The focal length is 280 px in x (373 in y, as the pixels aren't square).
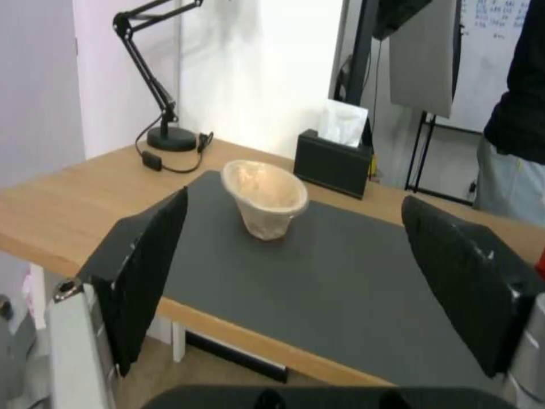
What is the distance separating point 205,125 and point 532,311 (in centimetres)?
101.4

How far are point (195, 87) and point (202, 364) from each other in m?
0.91

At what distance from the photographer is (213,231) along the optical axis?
0.49 metres

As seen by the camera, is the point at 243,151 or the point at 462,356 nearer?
the point at 462,356

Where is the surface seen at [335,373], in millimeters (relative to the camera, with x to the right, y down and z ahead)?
(71, 144, 313)

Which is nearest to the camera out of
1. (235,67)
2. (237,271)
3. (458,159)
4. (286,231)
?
(237,271)

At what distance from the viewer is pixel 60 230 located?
0.43 m

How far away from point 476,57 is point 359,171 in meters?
2.33

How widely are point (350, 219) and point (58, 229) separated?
55.0 centimetres

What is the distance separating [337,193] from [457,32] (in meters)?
1.50

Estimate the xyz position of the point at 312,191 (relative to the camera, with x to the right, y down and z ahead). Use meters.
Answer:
(0.105, -0.025, 0.736)

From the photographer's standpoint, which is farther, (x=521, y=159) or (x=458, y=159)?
(x=458, y=159)

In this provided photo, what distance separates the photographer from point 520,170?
1.06m

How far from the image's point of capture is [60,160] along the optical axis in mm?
1018

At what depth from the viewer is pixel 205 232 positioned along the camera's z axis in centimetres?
48.6

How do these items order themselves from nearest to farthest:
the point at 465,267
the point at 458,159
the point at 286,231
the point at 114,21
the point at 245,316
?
the point at 465,267, the point at 245,316, the point at 286,231, the point at 114,21, the point at 458,159

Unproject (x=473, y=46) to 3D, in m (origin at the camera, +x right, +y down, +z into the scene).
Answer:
(1.680, -0.988, 2.296)

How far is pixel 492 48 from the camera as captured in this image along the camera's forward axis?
2255 mm

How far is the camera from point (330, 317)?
1.217 feet

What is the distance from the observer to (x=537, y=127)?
3.314 feet

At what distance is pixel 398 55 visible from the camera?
1.96m

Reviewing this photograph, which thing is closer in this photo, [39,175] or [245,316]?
[245,316]

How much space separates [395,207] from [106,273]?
0.77 metres
